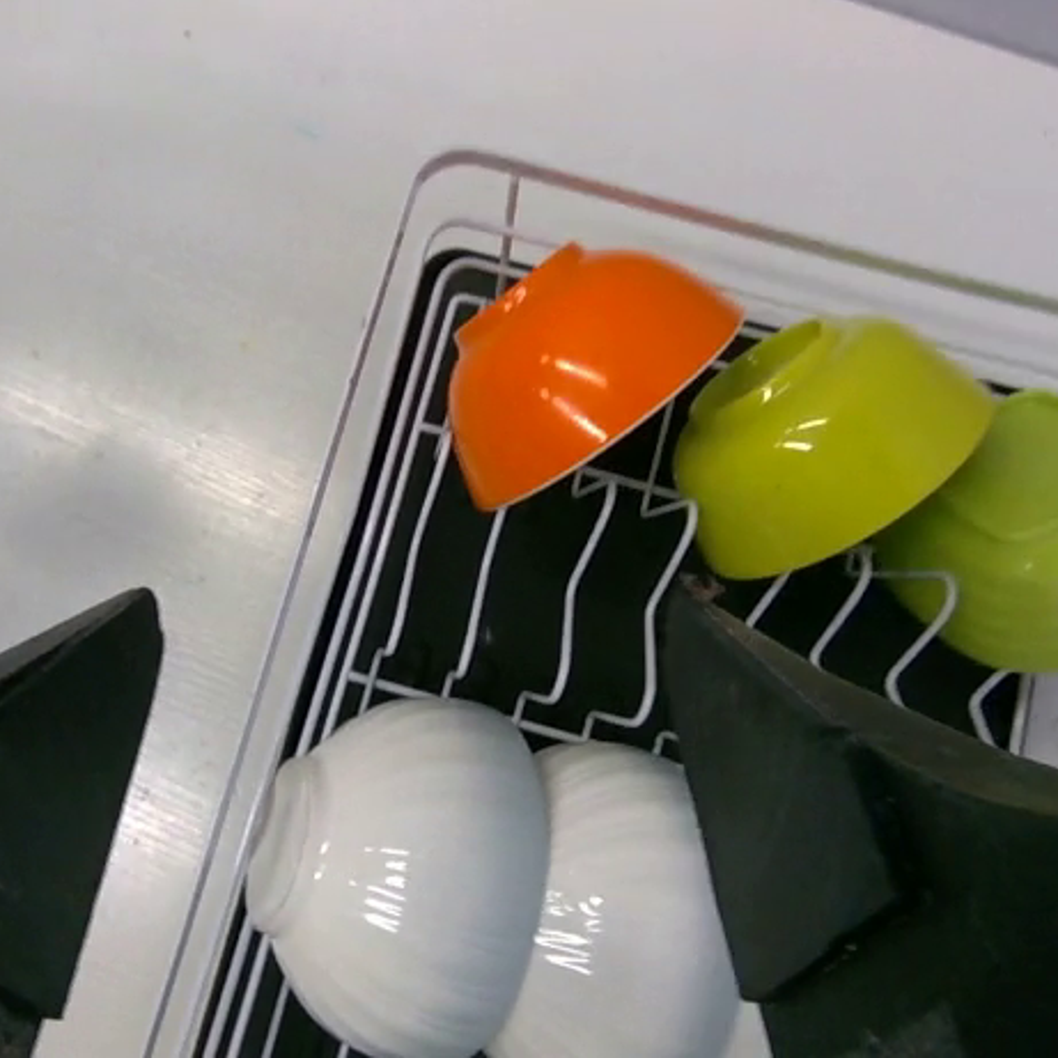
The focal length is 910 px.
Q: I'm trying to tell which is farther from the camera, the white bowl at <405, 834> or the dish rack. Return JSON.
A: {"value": "dish rack"}
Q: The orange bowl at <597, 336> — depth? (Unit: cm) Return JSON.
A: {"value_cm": 28.9}
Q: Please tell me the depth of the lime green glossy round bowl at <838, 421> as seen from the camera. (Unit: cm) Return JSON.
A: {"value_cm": 28.7}
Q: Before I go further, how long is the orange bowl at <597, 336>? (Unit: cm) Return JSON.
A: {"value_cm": 9.7}
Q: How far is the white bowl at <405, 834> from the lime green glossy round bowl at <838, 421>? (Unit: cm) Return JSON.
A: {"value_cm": 18.7}
